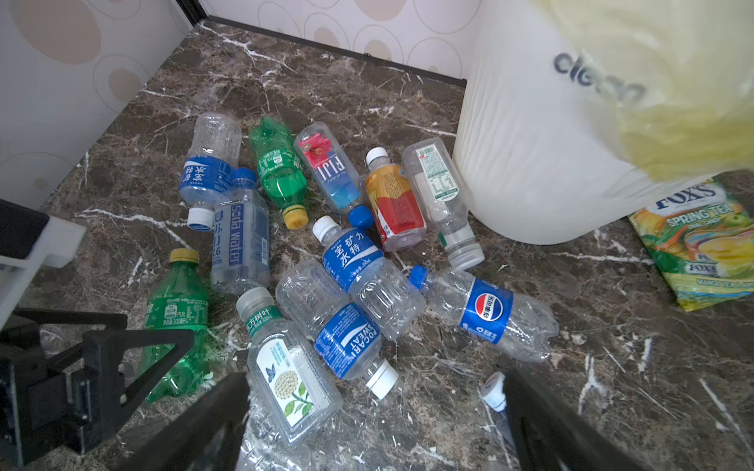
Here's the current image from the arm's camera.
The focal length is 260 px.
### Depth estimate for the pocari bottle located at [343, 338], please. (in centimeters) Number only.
26.7

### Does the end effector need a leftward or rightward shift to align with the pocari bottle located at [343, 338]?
left

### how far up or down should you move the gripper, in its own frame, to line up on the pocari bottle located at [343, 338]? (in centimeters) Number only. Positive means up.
-12.2

